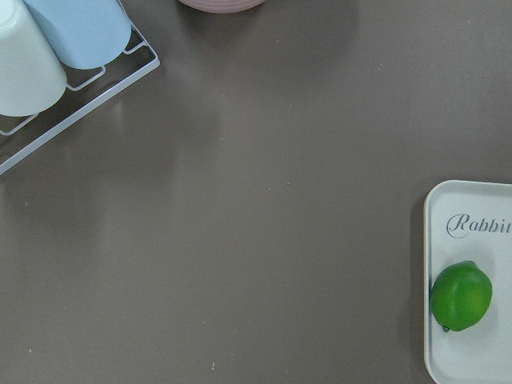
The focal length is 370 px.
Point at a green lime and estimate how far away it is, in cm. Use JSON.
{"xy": [462, 296], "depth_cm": 35.4}
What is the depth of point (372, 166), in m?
0.421
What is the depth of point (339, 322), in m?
0.391
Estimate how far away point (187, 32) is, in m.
0.441
